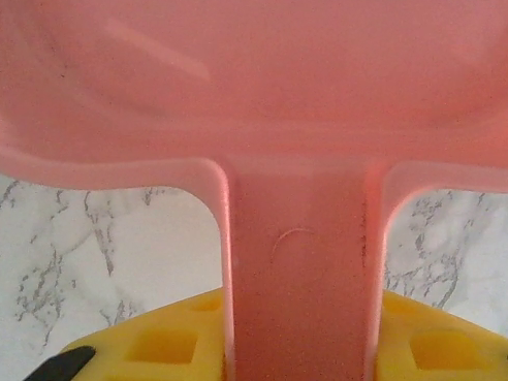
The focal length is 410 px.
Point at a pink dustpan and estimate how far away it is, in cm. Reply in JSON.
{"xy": [300, 97], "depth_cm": 9.1}
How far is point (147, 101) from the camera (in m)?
0.090
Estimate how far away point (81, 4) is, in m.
0.086
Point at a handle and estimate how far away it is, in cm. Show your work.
Location: (303, 266)
Endpoints: (225, 296), (380, 296)
Size in pixels = 380 − 225 = 155 px
Real size ≈ 2.5 cm
Depth = focal length × real size / size in pixels = 410 × 2.5 / 155 = 6.6 cm
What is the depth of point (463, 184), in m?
0.061
